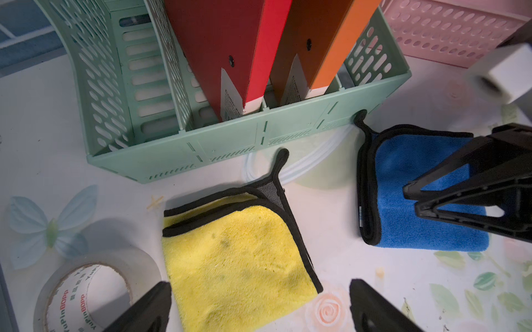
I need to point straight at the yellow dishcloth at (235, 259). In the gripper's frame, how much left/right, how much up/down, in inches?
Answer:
1.1 inches left; 3.5 inches down
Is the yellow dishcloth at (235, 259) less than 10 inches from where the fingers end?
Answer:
yes
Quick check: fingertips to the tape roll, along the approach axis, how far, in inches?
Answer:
1.9 inches
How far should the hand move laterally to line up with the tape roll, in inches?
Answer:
7.7 inches left
